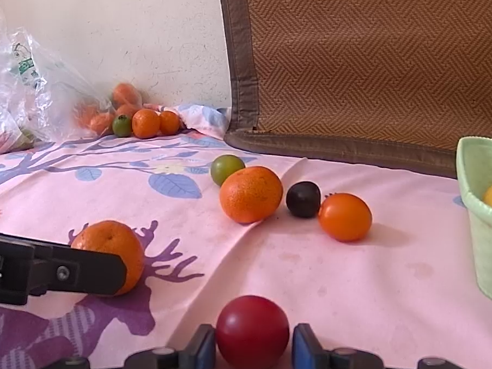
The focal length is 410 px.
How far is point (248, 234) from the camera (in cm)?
24.7
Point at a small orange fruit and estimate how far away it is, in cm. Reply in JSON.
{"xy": [250, 197], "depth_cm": 24.7}
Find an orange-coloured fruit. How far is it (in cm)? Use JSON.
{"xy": [108, 236], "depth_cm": 18.8}
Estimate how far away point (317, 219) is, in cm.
26.3
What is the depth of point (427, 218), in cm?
26.4
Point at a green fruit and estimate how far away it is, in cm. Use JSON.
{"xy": [226, 159], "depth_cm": 30.6}
